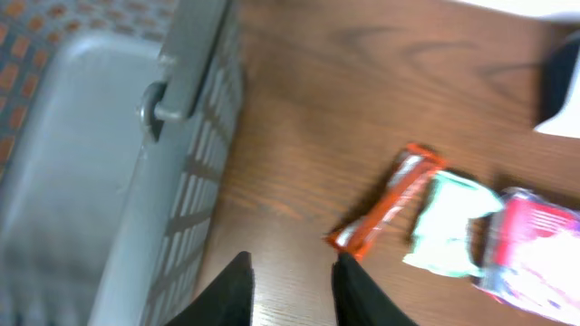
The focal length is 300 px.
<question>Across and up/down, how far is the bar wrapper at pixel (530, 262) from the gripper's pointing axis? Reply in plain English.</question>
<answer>To line the gripper up with the bar wrapper at pixel (530, 262) in its own frame, it should move 25.6 cm to the right and 16.0 cm down.</answer>
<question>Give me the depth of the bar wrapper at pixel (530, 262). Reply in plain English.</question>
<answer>Seen from the camera, the bar wrapper at pixel (530, 262) lies at a depth of 31.2 cm.</answer>
